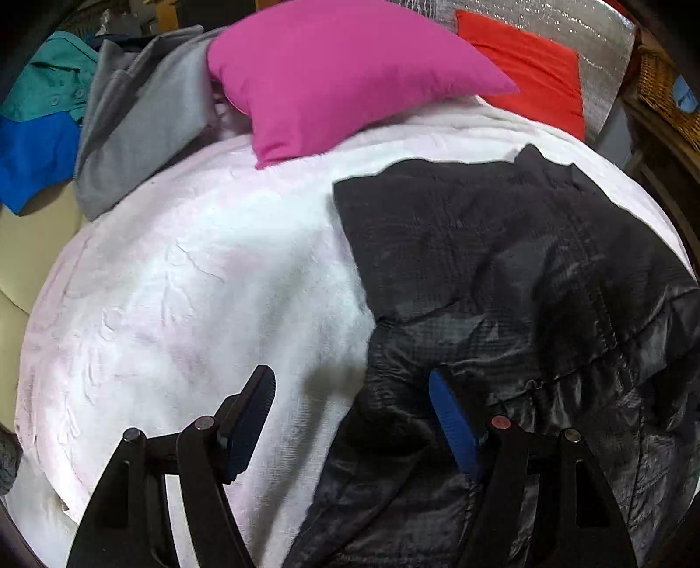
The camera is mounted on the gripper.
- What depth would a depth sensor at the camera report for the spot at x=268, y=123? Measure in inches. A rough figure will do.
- 10 inches
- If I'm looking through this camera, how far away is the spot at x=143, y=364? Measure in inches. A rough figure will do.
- 6 inches
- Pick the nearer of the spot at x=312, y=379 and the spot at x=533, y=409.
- the spot at x=533, y=409
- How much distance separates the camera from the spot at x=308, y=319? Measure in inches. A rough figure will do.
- 7 inches
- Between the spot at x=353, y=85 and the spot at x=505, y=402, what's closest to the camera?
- the spot at x=505, y=402
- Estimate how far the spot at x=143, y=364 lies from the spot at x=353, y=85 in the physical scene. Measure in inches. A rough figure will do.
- 13 inches
